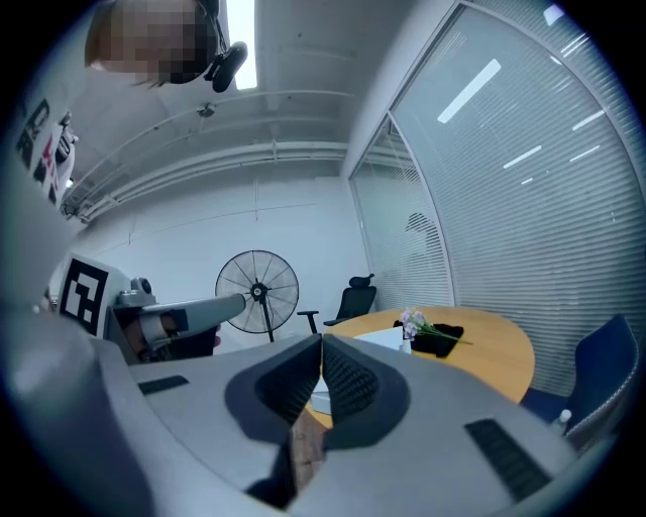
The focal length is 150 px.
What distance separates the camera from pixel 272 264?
1.469 meters

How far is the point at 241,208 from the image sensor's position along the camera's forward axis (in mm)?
2030

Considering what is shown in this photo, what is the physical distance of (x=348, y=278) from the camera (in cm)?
207.6

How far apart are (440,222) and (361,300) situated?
3.441 feet

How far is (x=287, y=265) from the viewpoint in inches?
58.95

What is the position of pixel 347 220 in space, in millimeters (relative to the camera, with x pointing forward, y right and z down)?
(2224, 347, -590)

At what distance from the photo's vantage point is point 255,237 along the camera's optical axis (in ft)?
6.574

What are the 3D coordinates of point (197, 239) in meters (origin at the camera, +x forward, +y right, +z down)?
(1.842, -1.879, -0.295)

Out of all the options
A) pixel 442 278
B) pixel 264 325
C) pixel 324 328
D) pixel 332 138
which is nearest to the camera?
pixel 442 278

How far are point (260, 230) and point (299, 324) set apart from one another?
1.415 metres

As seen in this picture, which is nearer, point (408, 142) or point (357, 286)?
point (408, 142)

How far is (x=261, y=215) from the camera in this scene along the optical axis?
2.065 m

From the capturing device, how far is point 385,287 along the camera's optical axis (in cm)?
167.1

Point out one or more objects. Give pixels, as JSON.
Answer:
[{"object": "folder", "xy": [380, 339]}]

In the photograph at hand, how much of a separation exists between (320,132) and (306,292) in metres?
2.638

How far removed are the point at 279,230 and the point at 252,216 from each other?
1.502 ft

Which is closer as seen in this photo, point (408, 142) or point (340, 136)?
point (408, 142)

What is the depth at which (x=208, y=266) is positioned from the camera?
6.010 feet
